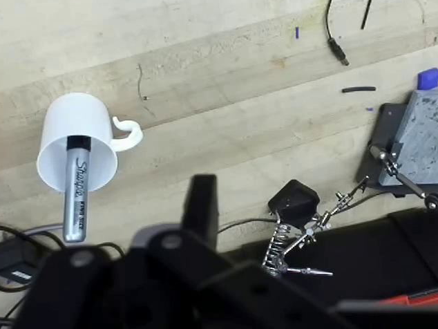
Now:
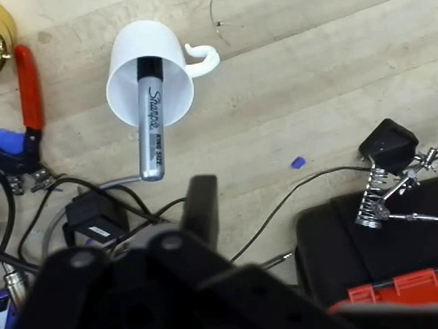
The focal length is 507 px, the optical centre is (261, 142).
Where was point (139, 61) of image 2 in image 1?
[68, 137]
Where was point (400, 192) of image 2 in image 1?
[300, 246]
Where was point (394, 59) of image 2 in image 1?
[300, 132]
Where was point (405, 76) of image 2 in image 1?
[310, 145]
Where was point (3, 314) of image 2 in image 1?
out of view
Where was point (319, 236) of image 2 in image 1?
hidden
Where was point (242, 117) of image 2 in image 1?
[164, 175]
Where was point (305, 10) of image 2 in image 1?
[223, 90]
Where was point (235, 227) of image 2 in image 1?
hidden
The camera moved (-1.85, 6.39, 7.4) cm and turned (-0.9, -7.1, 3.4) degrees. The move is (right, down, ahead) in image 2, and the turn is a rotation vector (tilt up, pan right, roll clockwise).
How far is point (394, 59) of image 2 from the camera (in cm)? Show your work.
Same point in image 1: (300, 132)
Lens distortion: small
With the camera's turn undone = (300, 132) rotated by (0.9, 7.1, -3.4) degrees = (363, 120)
Disparity in y = 120 - 59 = 61 px
Pixels from centre = 120 - 142 = -22 px
Depth = (focal length * move down - pixels from centre * move ahead) / disparity = (507 * 6.39 - (-22) * 7.4) / 61 = (3239.73 - (-162.8)) / 61 = 3402.53 / 61 = 55.8 cm
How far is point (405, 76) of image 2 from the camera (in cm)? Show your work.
Same point in image 1: (310, 145)
Lens distortion: small
With the camera's turn undone = (310, 145) rotated by (0.9, 7.1, -3.4) degrees = (374, 132)
Disparity in y = 132 - 76 = 56 px
Pixels from centre = 132 - 142 = -10 px
Depth = (focal length * move down - pixels from centre * move ahead) / disparity = (507 * 6.39 - (-10) * 7.4) / 56 = (3239.73 - (-74)) / 56 = 3313.73 / 56 = 59.2 cm
